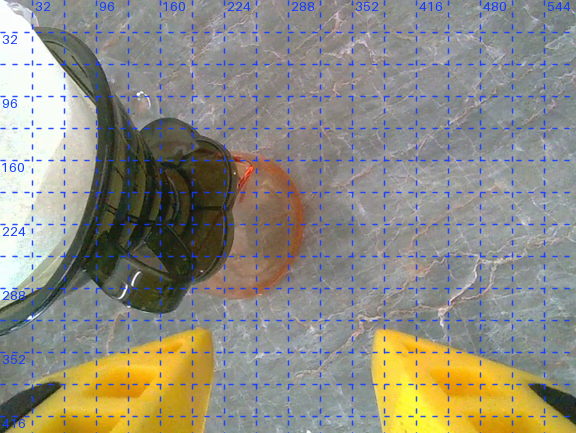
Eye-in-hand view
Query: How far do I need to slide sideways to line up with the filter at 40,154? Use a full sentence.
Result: Measured sideways from the fingers, the position of the filter at 40,154 is 6.4 centimeters to the left.
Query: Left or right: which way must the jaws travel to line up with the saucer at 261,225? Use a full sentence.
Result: To reach the saucer at 261,225, the hand has to go left.
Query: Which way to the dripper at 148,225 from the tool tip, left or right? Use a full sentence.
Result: The lateral correction needed for the dripper at 148,225 is to the left.
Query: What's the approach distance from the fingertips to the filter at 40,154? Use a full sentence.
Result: The axial distance from the jaws to the filter at 40,154 is 1.7 centimeters.
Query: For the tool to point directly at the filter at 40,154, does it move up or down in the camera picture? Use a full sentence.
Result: In this camera frame, the fingers aim at the filter at 40,154 once they move up.
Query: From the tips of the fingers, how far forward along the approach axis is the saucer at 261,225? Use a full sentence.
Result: Looking down the gripper's axis, the fingertips are behind the saucer at 261,225 by 15.9 centimeters.
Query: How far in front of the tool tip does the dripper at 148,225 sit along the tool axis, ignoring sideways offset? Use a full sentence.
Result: The along-axis distance from the fingertips to the dripper at 148,225 works out to 4.3 centimeters.
